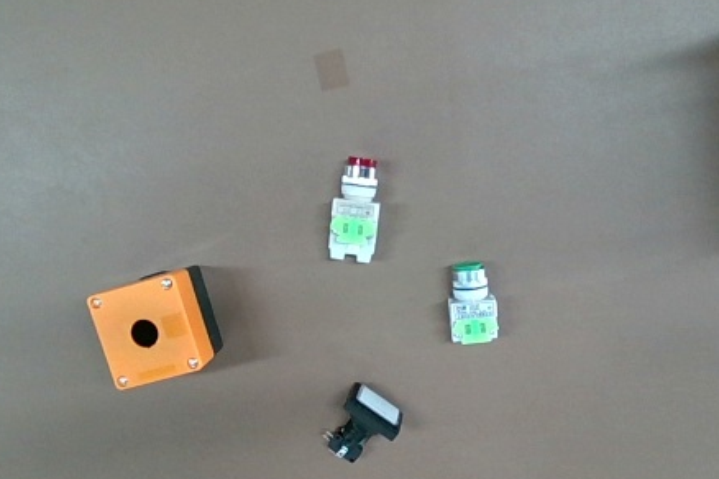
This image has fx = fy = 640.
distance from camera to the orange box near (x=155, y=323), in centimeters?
Maybe 48.1 centimeters.
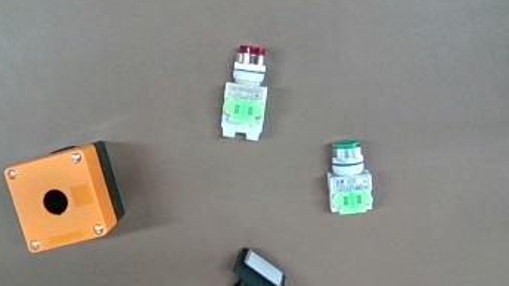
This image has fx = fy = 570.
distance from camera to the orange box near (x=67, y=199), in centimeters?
Maybe 50.5 centimeters.
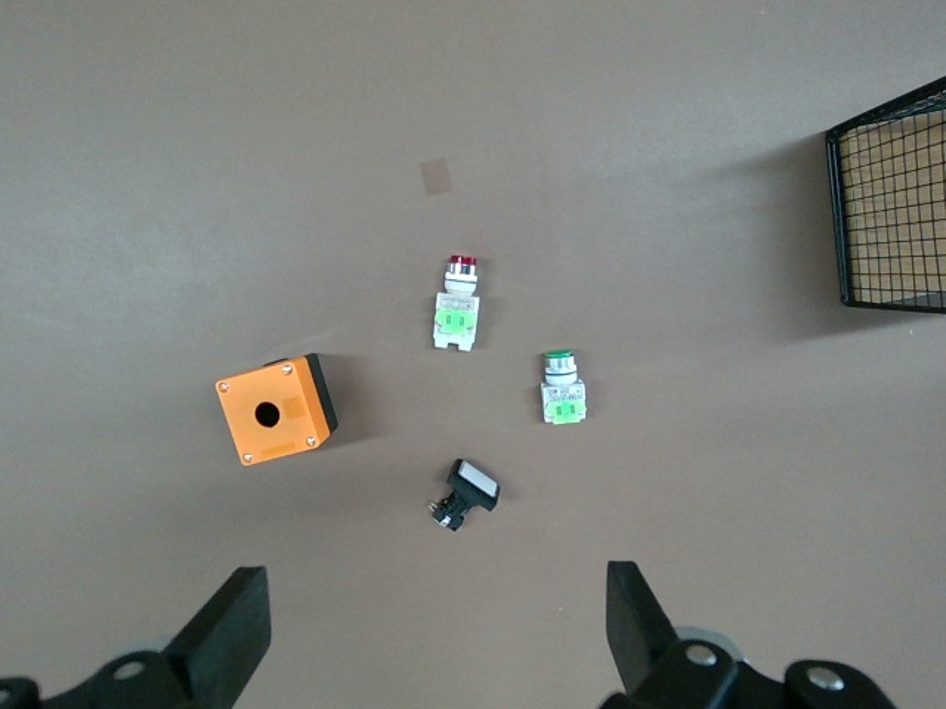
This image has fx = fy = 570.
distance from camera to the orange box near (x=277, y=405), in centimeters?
Maybe 48.0 centimeters.
